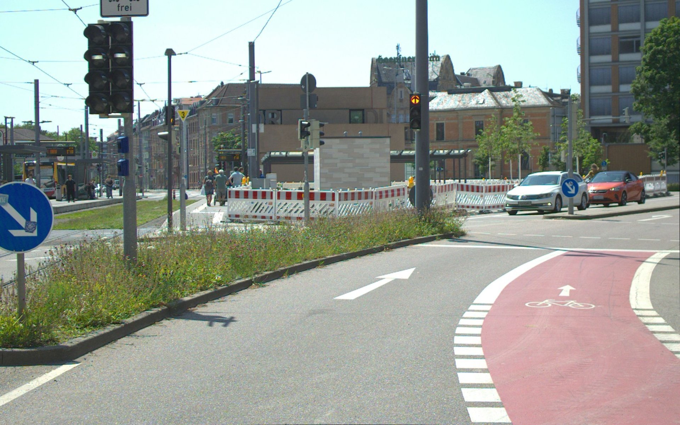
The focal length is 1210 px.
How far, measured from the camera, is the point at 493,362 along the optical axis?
10.1 m

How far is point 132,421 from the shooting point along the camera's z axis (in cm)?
764

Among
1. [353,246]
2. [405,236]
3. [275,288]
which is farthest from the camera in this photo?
[405,236]

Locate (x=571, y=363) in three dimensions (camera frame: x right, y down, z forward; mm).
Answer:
(1965, 1295, 10209)

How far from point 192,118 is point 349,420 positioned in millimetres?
26750

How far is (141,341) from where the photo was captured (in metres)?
11.1

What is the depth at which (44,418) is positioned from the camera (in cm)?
767

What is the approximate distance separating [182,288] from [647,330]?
529 cm

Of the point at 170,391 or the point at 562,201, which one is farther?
the point at 562,201

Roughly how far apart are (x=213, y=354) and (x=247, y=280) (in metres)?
5.51

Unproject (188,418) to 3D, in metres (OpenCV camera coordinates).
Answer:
(-0.95, 1.34, 7.77)

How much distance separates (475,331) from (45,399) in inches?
197

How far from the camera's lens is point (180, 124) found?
30.6 meters

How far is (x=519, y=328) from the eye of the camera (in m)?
12.4

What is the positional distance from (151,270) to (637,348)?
508 cm

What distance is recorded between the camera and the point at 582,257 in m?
22.4

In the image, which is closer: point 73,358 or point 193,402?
point 193,402

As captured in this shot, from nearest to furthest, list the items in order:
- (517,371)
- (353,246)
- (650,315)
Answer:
(517,371), (650,315), (353,246)

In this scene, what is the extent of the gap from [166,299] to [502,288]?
561 centimetres

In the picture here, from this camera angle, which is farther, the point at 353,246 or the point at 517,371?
the point at 353,246

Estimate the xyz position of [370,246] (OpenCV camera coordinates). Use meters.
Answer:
(0.60, 0.70, 22.08)

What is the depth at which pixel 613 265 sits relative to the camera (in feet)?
67.4

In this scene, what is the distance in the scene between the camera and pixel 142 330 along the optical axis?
1138cm
